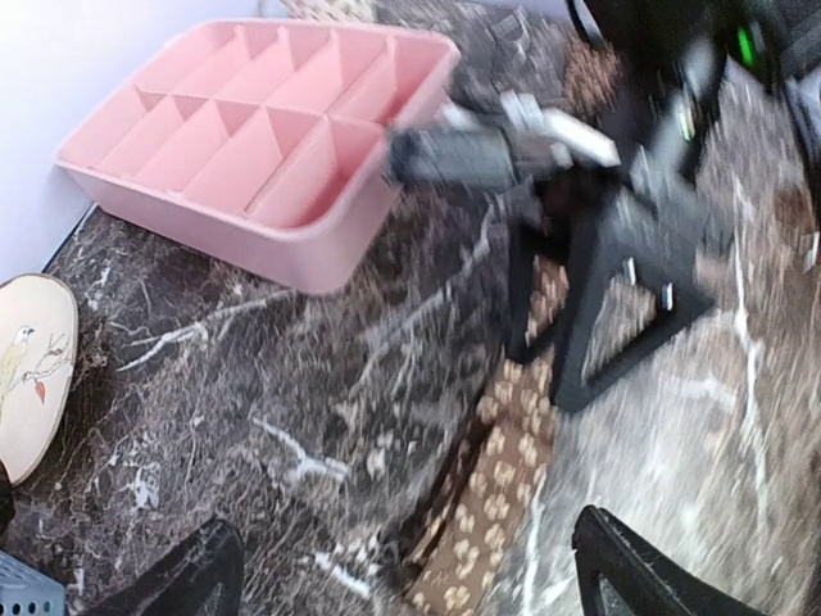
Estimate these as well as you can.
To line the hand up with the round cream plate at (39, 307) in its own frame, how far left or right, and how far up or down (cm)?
left by 32.0 cm, down by 3.1 cm
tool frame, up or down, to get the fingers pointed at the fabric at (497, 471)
down
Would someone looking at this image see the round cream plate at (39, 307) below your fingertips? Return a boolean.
false
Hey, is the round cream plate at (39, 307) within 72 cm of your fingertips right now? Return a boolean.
true
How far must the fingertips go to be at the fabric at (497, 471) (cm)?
13.7 cm
